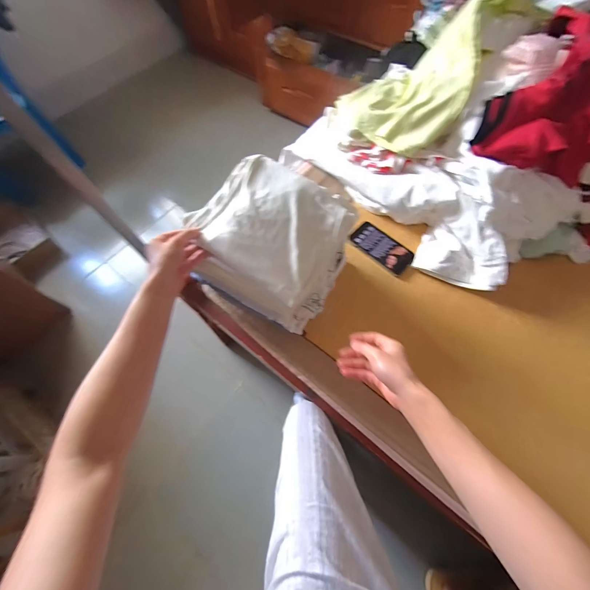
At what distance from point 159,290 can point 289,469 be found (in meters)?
0.356

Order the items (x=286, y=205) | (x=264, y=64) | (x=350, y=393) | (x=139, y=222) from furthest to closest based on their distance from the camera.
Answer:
1. (x=139, y=222)
2. (x=264, y=64)
3. (x=350, y=393)
4. (x=286, y=205)

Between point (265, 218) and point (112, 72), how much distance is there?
1.939 m

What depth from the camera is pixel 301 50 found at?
122.8 centimetres

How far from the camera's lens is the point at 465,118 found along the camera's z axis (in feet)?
1.895

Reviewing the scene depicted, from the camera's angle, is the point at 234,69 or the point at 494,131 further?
the point at 234,69

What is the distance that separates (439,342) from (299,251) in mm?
352

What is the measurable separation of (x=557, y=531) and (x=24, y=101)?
6.308 ft

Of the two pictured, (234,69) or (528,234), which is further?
(234,69)

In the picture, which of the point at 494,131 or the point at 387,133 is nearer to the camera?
the point at 494,131

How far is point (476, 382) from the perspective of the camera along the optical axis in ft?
1.794

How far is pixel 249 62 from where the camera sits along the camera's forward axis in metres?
1.368

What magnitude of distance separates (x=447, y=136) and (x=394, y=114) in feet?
0.395

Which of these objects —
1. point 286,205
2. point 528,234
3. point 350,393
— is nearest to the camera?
point 286,205

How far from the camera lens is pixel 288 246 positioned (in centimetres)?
46.3

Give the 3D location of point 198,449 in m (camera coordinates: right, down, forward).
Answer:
(-0.317, 0.510, 0.949)

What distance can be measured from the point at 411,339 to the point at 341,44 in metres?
1.245

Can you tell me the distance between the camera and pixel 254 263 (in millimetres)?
449

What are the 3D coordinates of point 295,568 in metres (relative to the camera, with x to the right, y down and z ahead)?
(0.000, 0.377, 0.398)

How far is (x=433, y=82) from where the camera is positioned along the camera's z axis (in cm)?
59.7

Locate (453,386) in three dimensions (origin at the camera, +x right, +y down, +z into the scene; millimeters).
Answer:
(307, 176, 557)

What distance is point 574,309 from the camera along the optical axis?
1.936 ft

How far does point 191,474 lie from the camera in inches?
36.26
